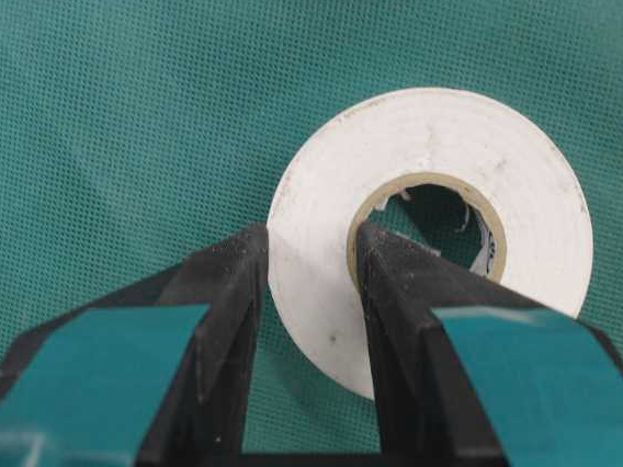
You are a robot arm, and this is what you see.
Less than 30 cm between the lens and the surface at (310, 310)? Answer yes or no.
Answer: yes
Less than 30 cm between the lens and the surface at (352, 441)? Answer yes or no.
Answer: yes
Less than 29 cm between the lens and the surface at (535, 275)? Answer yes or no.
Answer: yes
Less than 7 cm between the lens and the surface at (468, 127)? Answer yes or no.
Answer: no
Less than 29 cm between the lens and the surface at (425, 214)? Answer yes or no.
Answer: yes
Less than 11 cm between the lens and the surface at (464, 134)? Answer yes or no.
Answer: no
